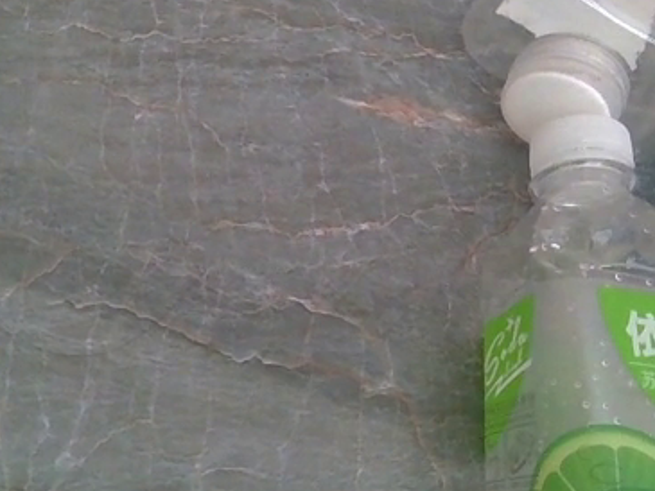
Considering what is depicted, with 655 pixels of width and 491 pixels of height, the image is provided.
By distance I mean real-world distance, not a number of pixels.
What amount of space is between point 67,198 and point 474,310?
0.444 feet

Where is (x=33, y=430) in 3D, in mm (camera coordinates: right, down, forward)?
(-79, 50, 189)

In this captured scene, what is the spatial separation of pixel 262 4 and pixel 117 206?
0.099 m

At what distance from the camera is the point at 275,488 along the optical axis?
199 millimetres

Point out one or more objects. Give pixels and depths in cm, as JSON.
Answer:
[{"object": "grey marbled desk", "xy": [106, 146], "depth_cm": 22.3}, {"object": "lime-label bottle", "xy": [602, 450], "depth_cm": 17.0}]

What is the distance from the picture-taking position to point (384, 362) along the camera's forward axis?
22.2 centimetres

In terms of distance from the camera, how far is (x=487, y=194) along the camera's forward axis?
0.837 ft

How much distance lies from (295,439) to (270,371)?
0.021 meters

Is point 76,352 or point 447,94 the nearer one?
point 76,352

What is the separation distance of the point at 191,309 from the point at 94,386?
0.115 ft

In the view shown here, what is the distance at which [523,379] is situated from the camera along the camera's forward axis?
0.626 ft

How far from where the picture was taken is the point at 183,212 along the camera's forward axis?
0.222 metres

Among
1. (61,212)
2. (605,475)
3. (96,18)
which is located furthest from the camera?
(96,18)

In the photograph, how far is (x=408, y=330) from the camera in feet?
0.746

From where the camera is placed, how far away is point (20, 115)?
220mm

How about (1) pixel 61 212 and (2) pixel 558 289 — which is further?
(1) pixel 61 212

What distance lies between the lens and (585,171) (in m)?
0.220

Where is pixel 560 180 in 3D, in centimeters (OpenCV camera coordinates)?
(7.3, -2.1, 22.2)
